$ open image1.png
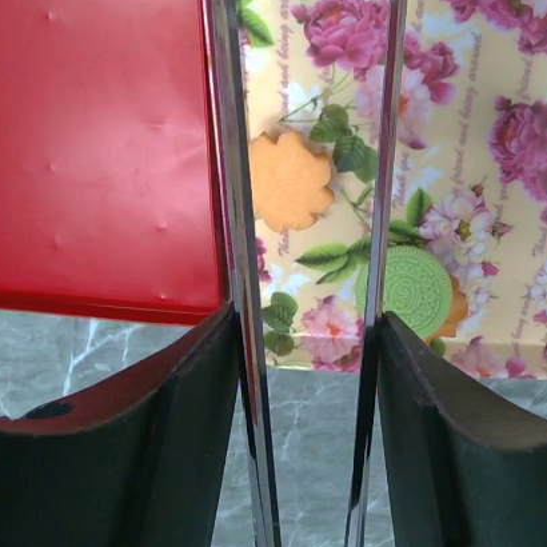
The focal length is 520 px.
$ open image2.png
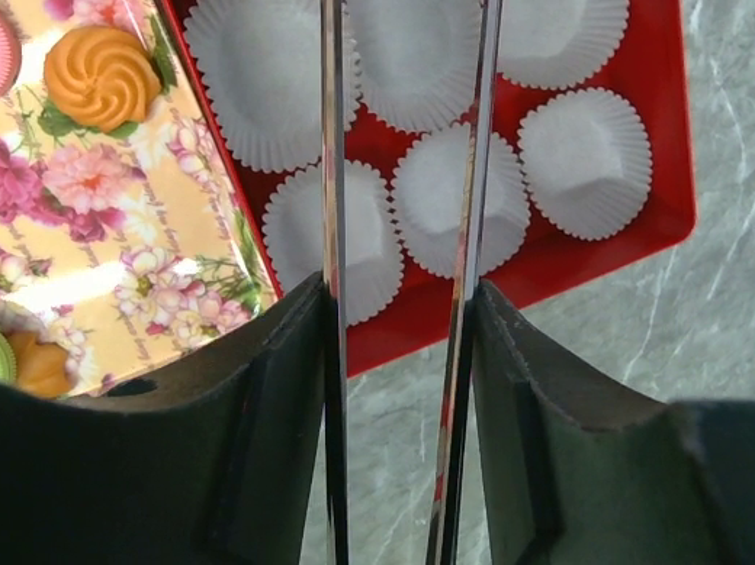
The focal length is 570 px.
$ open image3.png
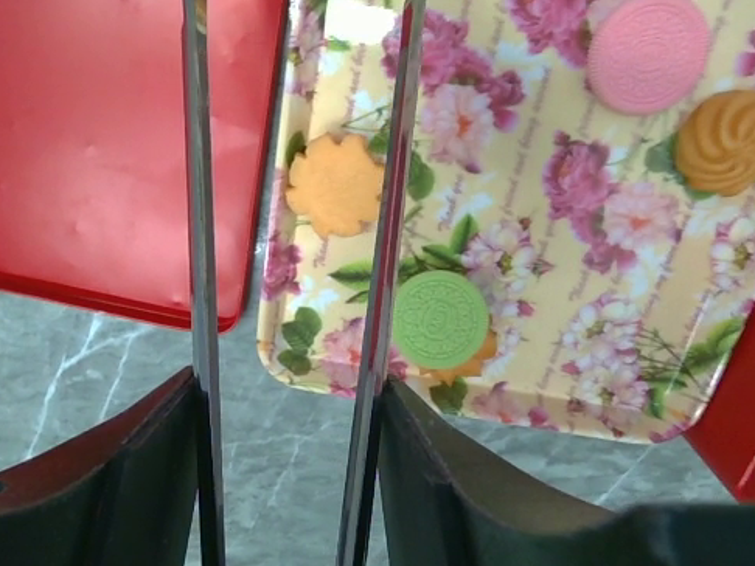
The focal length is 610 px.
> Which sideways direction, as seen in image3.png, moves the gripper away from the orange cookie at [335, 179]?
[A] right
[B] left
B
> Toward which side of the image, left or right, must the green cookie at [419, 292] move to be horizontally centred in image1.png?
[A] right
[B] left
B
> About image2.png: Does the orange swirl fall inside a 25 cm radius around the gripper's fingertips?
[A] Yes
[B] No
A
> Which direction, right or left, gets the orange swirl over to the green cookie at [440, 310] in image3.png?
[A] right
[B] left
B
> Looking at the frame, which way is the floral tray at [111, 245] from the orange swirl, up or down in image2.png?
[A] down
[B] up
A
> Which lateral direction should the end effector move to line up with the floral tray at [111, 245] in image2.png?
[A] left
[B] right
A
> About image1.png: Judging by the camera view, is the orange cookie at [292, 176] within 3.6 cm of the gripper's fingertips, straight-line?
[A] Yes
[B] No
B
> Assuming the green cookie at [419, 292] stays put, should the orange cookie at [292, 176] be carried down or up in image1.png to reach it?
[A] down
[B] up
A
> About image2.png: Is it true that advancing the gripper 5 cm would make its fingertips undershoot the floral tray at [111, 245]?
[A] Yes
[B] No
A
